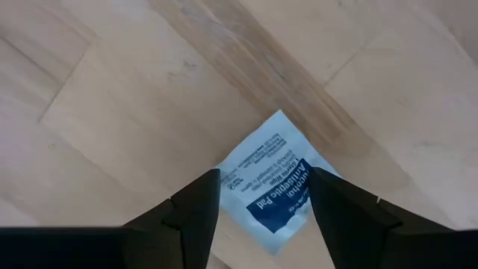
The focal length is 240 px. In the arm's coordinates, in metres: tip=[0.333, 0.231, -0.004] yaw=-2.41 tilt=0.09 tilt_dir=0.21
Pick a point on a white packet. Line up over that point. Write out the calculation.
White packet: pixel (274, 175)
Where the gripper would land: (263, 177)
Error right in the image ≈ 0.004 m
Error up in the image ≈ 0.004 m
Image right, in the arm's axes = (cos(yaw), sin(yaw)) = (cos(-2.41), sin(-2.41)) = (-0.744, -0.668)
Image up, in the arm's axes = (-sin(yaw), cos(yaw)) = (0.668, -0.744)
Move = error right × image right + error up × image up = 0.004 × (-0.744, -0.668) + 0.004 × (0.668, -0.744) = (0.000, -0.006) m
New position = tip + move = (0.333, 0.231) + (0.000, -0.006) = (0.333, 0.225) m
Distance to move = √(0.000² + (-0.006)²) = 0.006 m
Lined up already (within 0.02 m)? 0.006 < 0.02, so yes
